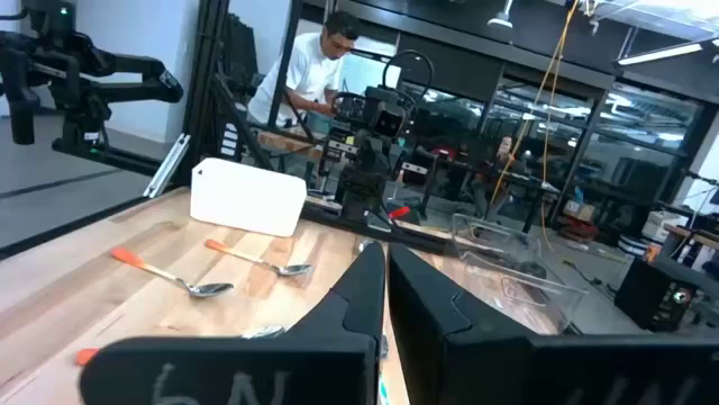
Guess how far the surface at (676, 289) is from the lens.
Estimated at 2781 millimeters.
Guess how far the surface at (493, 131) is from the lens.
Estimated at 3655 millimeters.
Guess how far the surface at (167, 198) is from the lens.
Estimated at 601 millimeters.
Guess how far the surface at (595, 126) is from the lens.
Estimated at 3689 millimeters.
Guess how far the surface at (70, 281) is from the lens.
Estimated at 351 millimeters.
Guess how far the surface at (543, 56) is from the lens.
Estimated at 3520 millimeters.
